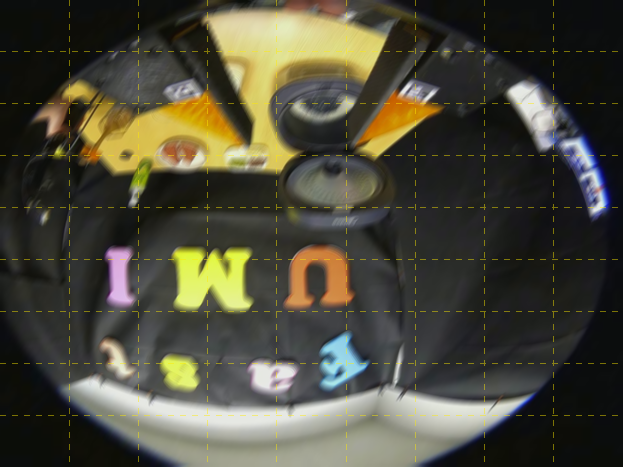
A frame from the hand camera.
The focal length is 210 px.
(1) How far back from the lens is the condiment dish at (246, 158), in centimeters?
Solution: 66.8 cm or so.
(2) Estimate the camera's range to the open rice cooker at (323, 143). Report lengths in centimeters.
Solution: It's roughly 43.5 cm from the lens.
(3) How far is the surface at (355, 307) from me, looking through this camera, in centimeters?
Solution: Its depth is about 93.0 cm.
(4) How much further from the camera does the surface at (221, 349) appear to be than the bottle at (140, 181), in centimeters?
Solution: My estimate is 17.1 cm.
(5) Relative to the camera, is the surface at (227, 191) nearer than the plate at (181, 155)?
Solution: no
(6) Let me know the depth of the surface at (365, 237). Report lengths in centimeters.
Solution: The depth is 99.1 cm.
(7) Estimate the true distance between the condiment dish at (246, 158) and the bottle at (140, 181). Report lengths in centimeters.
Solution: About 41.3 cm.
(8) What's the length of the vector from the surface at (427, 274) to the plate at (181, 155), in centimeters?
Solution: They're about 115.2 cm apart.
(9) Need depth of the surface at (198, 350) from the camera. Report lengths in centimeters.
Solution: It's roughly 66.5 cm from the lens.
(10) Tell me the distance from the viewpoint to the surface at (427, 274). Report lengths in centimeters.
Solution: I'd estimate 83.8 cm.
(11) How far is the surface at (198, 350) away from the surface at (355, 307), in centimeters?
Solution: roughly 76.6 cm
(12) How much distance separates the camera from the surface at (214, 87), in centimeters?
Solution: That's 6.3 cm.
